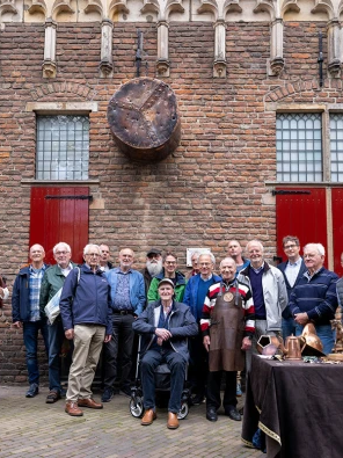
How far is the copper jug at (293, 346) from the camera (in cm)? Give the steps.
Endpoints: (292, 335), (292, 360)
Physical size ≈ 20.7 cm
Size in the image = 360 - 335 = 25 px
Focal length ≈ 520 px
Depth = focal length * physical size / size in the image = 520 * 20.7 / 25 = 430.6 cm
